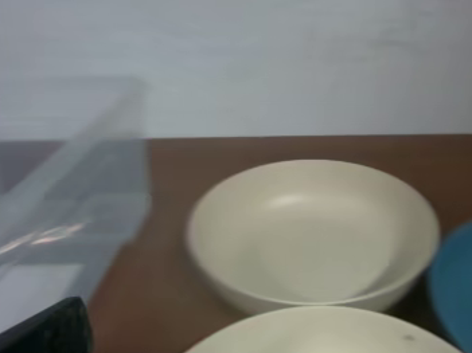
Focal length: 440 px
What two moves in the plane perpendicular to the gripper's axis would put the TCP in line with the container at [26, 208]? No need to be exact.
Left by 16 centimetres; down by 6 centimetres.

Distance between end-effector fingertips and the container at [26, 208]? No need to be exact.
22 centimetres.

